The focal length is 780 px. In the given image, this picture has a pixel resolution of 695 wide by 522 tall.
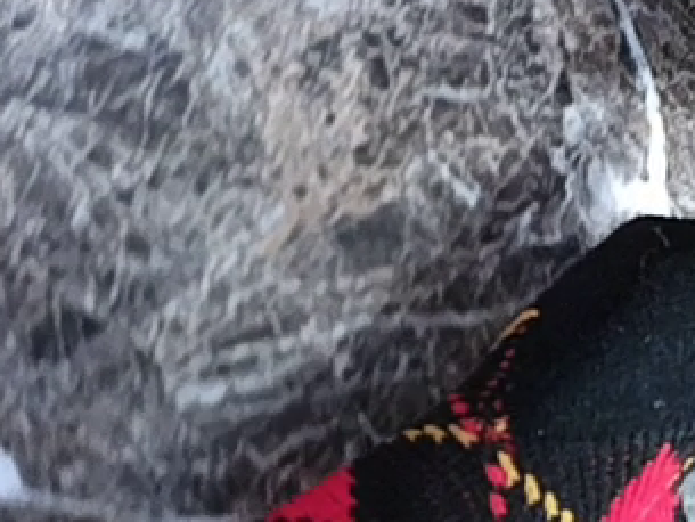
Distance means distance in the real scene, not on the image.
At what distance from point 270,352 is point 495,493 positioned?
3.6cm

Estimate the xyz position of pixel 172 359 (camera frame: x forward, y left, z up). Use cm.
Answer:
(10.2, 2.3, -1.3)

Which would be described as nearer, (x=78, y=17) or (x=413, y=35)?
(x=78, y=17)

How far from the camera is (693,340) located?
0.339ft

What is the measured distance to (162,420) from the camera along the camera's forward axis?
3.96 inches

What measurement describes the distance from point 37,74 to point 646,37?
116 mm

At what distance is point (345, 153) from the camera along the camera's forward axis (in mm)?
116

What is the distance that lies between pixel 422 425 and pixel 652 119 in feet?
0.273

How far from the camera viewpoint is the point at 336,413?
0.362 ft

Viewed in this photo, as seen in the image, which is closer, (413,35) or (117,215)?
(117,215)

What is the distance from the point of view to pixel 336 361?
11.1 centimetres

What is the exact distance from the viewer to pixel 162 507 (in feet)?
0.324

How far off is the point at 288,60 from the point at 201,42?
0.013m

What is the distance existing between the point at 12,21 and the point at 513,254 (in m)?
0.085

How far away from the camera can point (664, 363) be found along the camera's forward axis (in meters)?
0.102

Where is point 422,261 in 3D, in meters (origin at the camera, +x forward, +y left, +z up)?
(0.119, -0.011, 0.000)

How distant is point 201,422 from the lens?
0.103m

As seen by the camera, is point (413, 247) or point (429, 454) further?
point (413, 247)

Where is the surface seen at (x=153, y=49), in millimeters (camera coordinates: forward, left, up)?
(106, 27, 30)

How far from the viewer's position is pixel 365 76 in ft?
0.390
